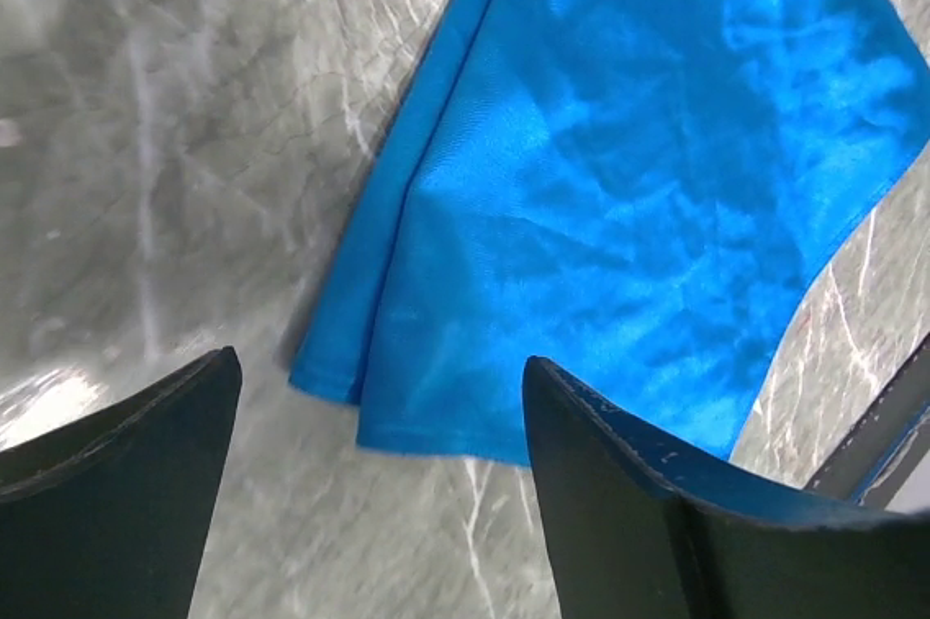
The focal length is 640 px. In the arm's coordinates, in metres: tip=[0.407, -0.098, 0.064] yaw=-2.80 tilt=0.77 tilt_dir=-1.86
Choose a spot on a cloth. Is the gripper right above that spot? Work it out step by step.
Cloth: at (670, 94)
Where the gripper would land: (300, 310)
Offset right in the image ≈ 0.148 m
Offset up in the image ≈ 0.065 m
Image right, in the arm's axes = (cos(yaw), sin(yaw)) = (cos(-2.80), sin(-2.80)) = (-0.942, -0.335)
Image up, in the arm's axes = (-sin(yaw), cos(yaw)) = (0.335, -0.942)
Move = offset right × image right + offset up × image up = 0.148 × (-0.942, -0.335) + 0.065 × (0.335, -0.942) = (-0.118, -0.111) m
Target = tip + move = (0.407, -0.098) + (-0.118, -0.111) = (0.289, -0.209) m
Length of the move = √((-0.118)² + (-0.111)²) = 0.162 m
Lined up (within 0.02 m)? 0.162 ≥ 0.02, so no
